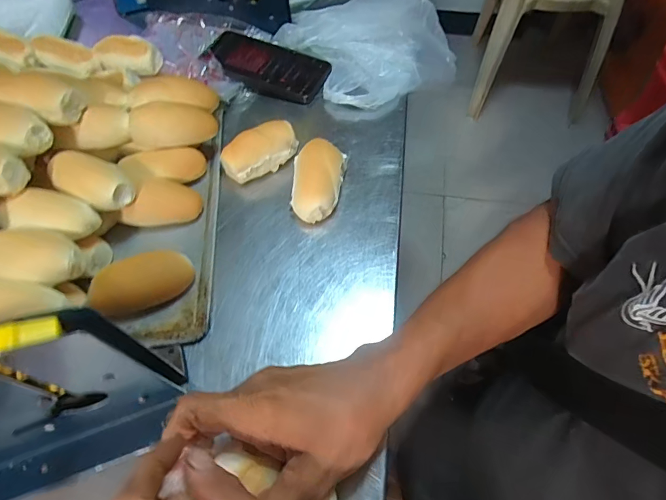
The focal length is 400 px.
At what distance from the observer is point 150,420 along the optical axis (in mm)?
303

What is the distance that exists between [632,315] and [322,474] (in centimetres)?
18.7

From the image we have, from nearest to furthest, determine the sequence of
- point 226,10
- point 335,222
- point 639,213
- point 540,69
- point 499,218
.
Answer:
point 639,213, point 335,222, point 226,10, point 499,218, point 540,69

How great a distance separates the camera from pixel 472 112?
4.605 ft

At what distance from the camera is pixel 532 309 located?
0.309 m

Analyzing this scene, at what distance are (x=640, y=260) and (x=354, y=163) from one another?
11.40 inches

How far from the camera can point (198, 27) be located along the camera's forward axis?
1.758ft

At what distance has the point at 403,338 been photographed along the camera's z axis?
0.900ft

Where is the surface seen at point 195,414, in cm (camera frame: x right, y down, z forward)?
(-8.0, 9.6, 23.1)

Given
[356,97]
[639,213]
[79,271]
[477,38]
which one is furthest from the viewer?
[477,38]

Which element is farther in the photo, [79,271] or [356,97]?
[356,97]

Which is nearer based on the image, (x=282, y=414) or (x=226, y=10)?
(x=282, y=414)

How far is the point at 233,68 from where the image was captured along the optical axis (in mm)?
501

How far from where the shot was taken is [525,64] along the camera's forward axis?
1.413 metres

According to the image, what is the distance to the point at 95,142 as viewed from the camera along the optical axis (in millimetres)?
414

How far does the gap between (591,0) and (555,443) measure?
1.293 metres

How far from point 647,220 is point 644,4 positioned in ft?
4.331

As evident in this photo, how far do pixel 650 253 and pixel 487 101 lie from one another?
1366mm

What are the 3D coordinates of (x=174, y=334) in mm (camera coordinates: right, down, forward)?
(-136, 73, 342)

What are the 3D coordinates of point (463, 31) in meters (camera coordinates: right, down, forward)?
(0.529, -0.887, 1.614)

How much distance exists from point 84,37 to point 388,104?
1.654 ft

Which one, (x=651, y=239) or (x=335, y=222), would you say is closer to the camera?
(x=651, y=239)

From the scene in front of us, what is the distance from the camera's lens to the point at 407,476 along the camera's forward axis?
417 millimetres
